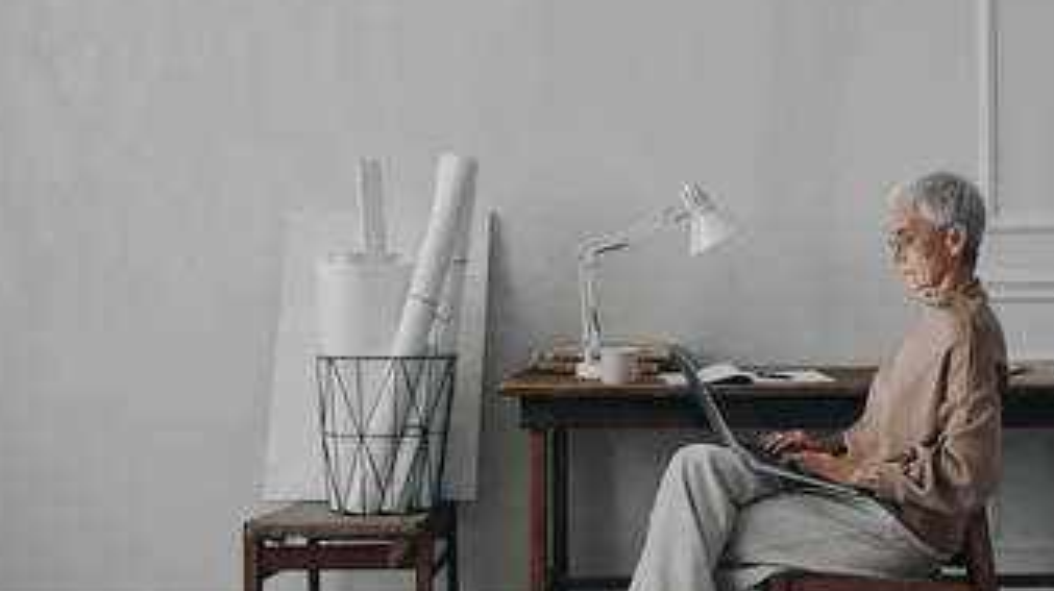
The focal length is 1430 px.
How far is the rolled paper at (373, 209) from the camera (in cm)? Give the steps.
Opposite edges: (368, 158), (373, 259)
Real span ≈ 28.8 cm
Span in pixels = sqrt((373 - 368)^2 + (259 - 158)^2) = 101 px
Depth = focal length * real span / span in pixels = 1430 * 28.8 / 101 = 407.8 cm
